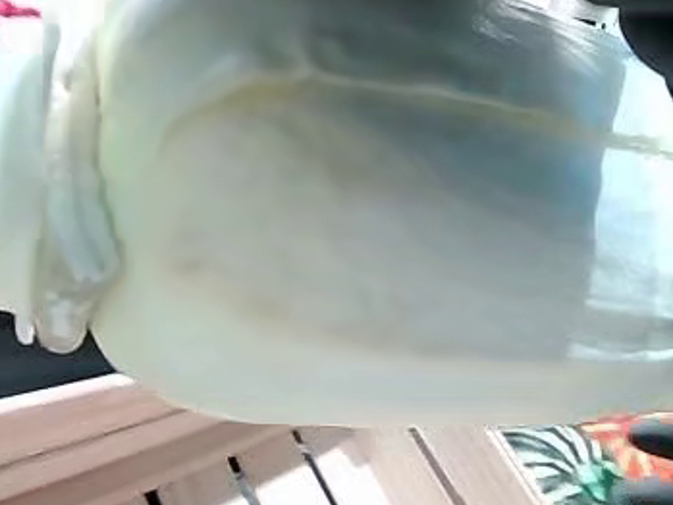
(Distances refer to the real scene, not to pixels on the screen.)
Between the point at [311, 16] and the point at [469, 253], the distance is 4 centimeters.
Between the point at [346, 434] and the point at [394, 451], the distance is 7 centimeters.
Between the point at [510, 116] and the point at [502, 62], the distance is 1 centimeter.
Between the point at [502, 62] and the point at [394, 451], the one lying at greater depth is the point at [394, 451].
